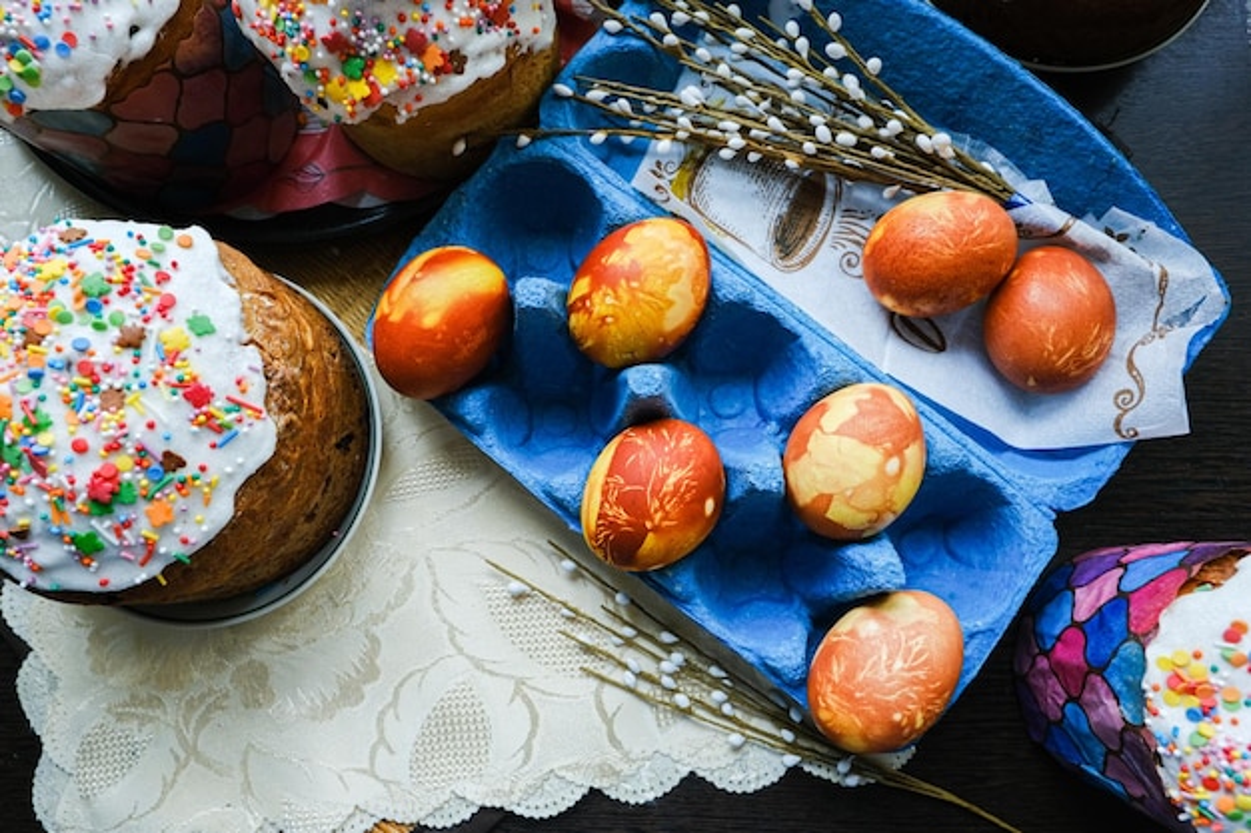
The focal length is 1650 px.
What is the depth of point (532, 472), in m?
0.573
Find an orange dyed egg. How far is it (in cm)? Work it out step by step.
Pixel: (886, 672)
Edges: (830, 738), (944, 602)
Span in the image = sqrt((944 - 830)**2 + (738 - 602)**2) = 177 px
Physical span ~ 5.7 cm
Depth = focal length * physical span / span in the image = 1650 * 5.7 / 177 = 53.1 cm
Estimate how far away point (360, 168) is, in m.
0.584
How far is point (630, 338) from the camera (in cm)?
55.1
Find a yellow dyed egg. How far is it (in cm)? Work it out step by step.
Pixel: (854, 460)
Edges: (816, 532), (896, 388)
Span in the image = sqrt((896 - 816)**2 + (532 - 388)**2) = 165 px
Physical span ~ 5.4 cm
Depth = focal length * physical span / span in the image = 1650 * 5.4 / 165 = 54.0 cm
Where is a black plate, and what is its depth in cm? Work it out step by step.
Pixel: (256, 228)
Edges: (36, 156), (424, 220)
Span in the image = sqrt((424 - 36)**2 + (220 - 156)**2) = 393 px
Physical span ~ 14.1 cm
Depth = focal length * physical span / span in the image = 1650 * 14.1 / 393 = 59.2 cm
